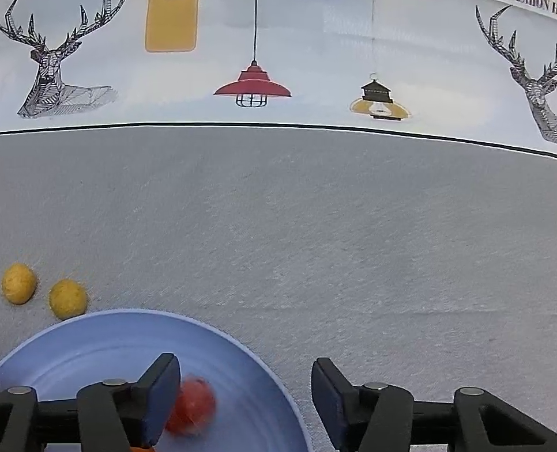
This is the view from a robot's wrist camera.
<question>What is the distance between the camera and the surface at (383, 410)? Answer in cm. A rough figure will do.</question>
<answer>Approximately 8cm</answer>
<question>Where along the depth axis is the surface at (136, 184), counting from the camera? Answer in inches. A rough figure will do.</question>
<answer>Approximately 14in</answer>
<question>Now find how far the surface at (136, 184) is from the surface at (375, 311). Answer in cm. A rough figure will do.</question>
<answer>Approximately 21cm</answer>
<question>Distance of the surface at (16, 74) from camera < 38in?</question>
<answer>Yep</answer>
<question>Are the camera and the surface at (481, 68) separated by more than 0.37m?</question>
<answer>Yep</answer>
